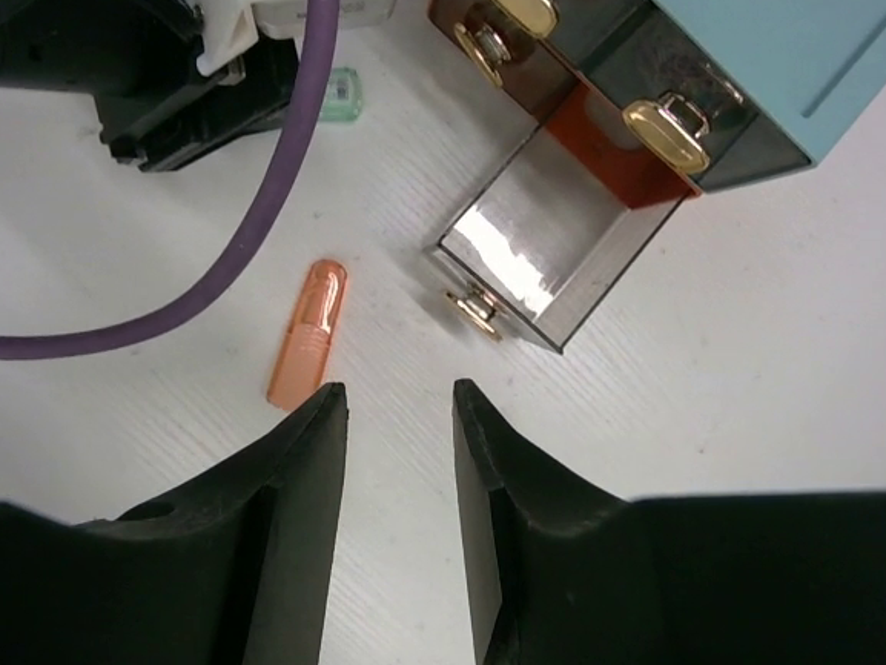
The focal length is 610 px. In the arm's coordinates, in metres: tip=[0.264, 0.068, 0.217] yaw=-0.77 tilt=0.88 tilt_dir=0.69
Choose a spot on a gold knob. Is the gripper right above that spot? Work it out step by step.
Gold knob: pixel (671, 126)
Going straight down, the gripper lands at: (367, 351)
Error right in the picture ≈ 0.113 m
Error up in the picture ≈ 0.092 m
Picture right, in the arm's axes = (cos(yaw), sin(yaw)) = (cos(-0.77), sin(-0.77)) = (0.718, -0.696)
Picture up, in the arm's axes = (-sin(yaw), cos(yaw)) = (0.696, 0.718)
Move = error right × picture right + error up × picture up = 0.113 × (0.718, -0.696) + 0.092 × (0.696, 0.718) = (0.145, -0.013) m
Goal = tip + move = (0.264, 0.068) + (0.145, -0.013) = (0.409, 0.055) m
Length of the move = √(0.145² + (-0.013)²) = 0.146 m
Lined up (within 0.02 m)? 0.146 ≥ 0.02, so no
